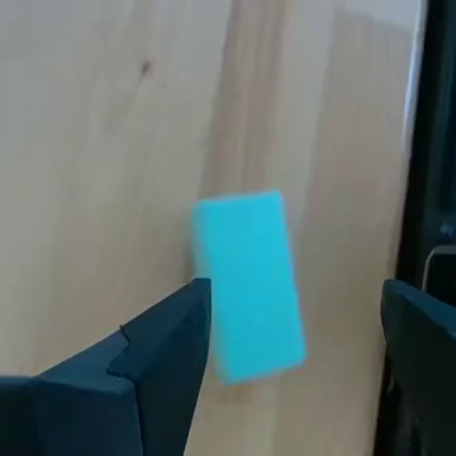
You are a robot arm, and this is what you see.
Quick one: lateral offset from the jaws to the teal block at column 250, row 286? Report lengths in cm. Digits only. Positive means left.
1.2
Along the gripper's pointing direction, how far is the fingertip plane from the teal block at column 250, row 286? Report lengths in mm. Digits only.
41
